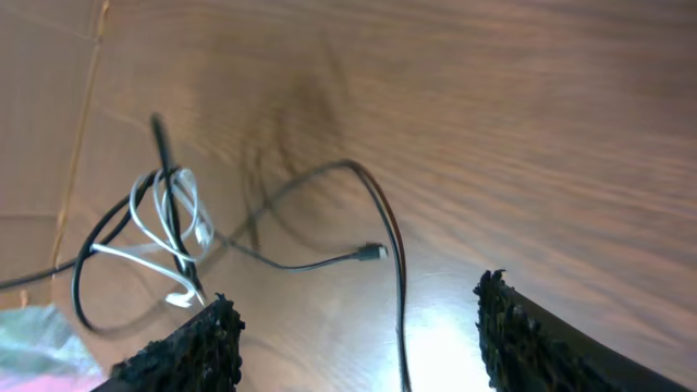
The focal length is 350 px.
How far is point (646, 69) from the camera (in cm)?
23.6
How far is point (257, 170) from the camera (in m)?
0.44
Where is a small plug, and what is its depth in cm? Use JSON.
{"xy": [374, 250], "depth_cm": 34.3}
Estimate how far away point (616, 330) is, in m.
0.24
